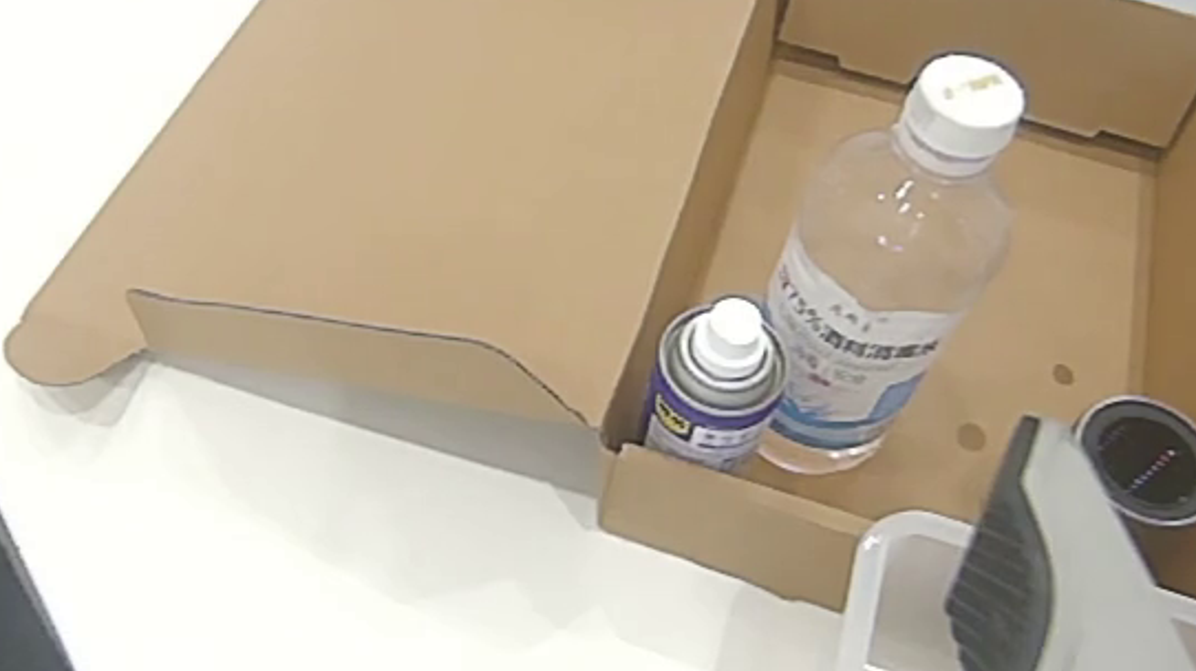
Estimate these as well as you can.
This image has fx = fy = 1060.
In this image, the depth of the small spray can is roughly 34 cm.
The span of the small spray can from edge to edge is 4 cm.
